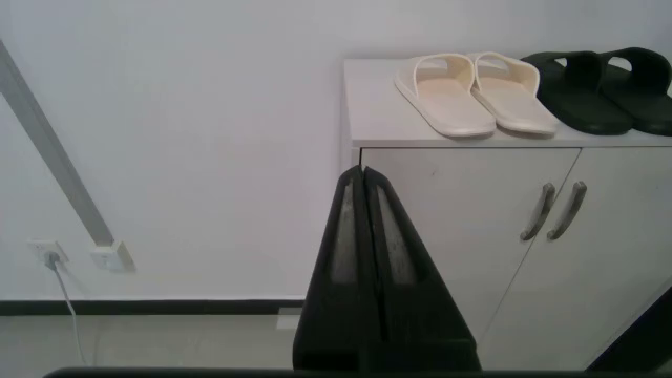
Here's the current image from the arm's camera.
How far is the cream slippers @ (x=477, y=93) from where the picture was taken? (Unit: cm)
Around 35.4 centimeters
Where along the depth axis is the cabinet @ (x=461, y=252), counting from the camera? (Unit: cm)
Around 39.6 centimeters
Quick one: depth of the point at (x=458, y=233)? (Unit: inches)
Around 14.8 inches
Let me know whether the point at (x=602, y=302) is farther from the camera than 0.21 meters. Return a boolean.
True
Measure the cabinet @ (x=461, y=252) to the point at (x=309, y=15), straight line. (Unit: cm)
Around 36.2 centimeters
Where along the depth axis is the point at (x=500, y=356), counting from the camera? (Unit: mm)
Around 576 millimeters
